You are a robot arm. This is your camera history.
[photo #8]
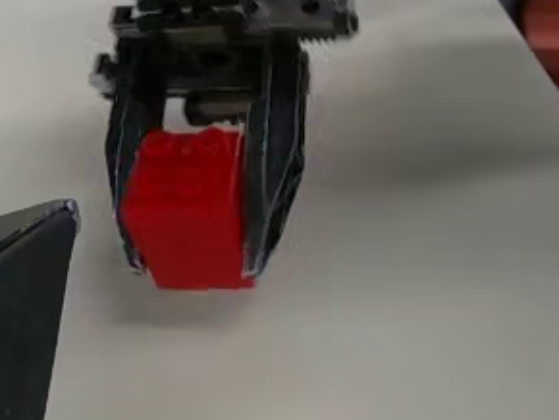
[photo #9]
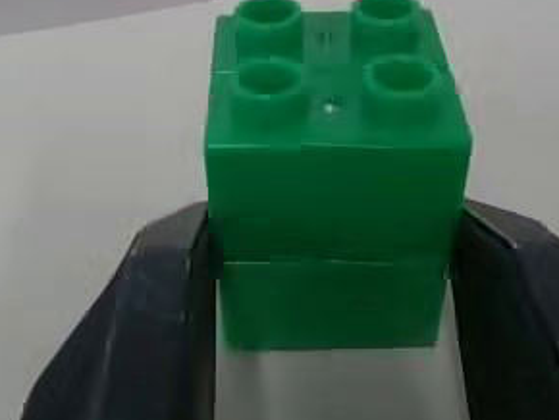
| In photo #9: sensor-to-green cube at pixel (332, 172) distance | 8.9 centimetres |
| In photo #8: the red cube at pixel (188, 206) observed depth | 20.7 centimetres |
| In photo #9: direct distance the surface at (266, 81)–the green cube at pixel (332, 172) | 1.4 centimetres |
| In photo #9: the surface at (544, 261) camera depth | 8.1 centimetres |
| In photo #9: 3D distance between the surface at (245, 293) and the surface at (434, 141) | 3.5 centimetres |
